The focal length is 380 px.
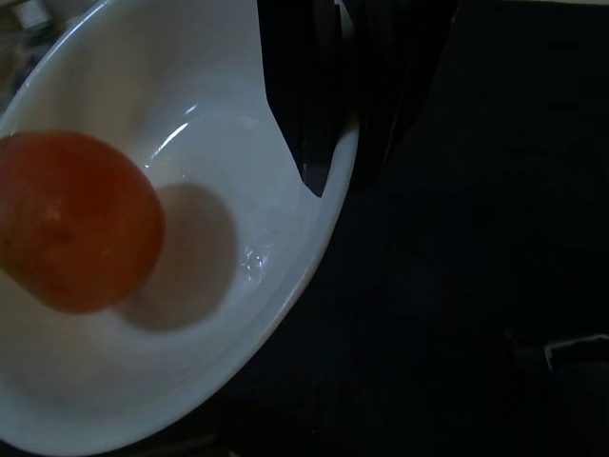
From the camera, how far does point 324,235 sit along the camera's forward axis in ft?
0.244

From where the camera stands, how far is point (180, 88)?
153mm

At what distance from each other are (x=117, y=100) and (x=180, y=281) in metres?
0.085

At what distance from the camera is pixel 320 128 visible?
7.3cm

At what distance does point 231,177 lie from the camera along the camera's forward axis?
0.466ft

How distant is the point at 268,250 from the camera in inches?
4.83

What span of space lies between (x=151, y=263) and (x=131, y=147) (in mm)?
57

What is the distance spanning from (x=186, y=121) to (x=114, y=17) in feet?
0.155

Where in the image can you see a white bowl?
[191,287]

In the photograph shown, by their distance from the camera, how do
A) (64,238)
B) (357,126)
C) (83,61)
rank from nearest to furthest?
(357,126) < (64,238) < (83,61)

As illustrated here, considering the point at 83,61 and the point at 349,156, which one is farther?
the point at 83,61

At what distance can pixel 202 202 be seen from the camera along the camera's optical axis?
145 millimetres

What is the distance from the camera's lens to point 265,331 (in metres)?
0.075

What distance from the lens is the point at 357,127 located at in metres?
0.072

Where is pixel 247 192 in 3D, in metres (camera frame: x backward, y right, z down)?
(-0.138, -0.021, -0.015)

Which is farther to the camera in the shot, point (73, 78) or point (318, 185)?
point (73, 78)

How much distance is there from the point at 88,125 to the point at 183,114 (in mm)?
42

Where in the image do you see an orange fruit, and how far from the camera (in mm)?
[71,224], 115 mm

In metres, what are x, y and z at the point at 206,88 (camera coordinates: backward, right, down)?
(-0.150, -0.039, -0.058)
